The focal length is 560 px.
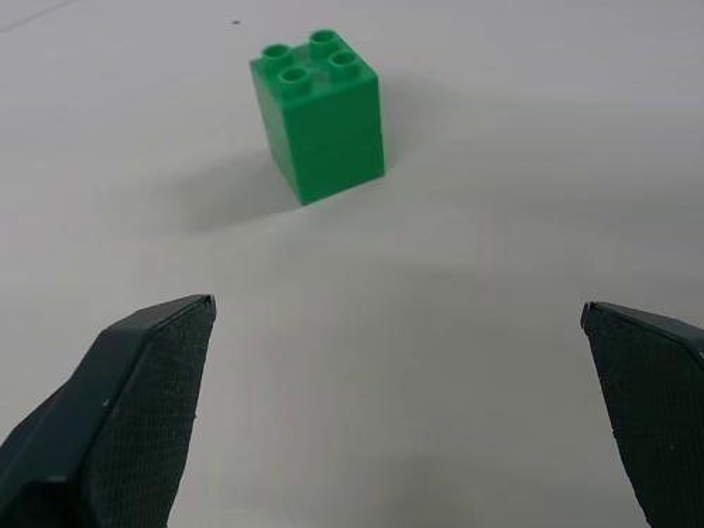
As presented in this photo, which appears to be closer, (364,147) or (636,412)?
(636,412)

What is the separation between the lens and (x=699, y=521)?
0.07 metres

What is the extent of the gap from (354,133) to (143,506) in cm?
13.5

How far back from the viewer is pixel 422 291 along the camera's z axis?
0.507 feet

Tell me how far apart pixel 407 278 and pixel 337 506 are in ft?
0.22

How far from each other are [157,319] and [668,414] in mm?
73

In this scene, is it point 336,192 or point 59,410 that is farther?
point 336,192

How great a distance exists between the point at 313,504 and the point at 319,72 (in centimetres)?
12.7

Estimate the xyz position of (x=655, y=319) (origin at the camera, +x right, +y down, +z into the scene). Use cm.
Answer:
(4.8, 0.9, 8.7)

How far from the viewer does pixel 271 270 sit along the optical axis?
6.66 inches

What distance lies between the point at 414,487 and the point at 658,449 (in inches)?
2.18

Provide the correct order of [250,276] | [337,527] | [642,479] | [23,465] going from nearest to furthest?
[23,465] < [642,479] < [337,527] < [250,276]

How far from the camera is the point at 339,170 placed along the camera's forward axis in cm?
18.6

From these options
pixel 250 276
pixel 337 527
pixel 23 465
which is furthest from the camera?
pixel 250 276

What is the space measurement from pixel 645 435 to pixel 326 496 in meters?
0.07

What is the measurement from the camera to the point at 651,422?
0.08 m

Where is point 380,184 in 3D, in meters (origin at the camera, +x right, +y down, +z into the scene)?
(0.010, -0.027, 0.191)

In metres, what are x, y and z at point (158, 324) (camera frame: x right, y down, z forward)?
(-0.027, 0.008, 0.078)

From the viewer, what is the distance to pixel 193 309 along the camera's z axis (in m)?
0.09

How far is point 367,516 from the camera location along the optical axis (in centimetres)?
11.4

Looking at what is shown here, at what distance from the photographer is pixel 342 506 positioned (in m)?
0.12

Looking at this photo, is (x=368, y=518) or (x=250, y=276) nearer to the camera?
(x=368, y=518)

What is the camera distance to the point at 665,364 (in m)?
0.08
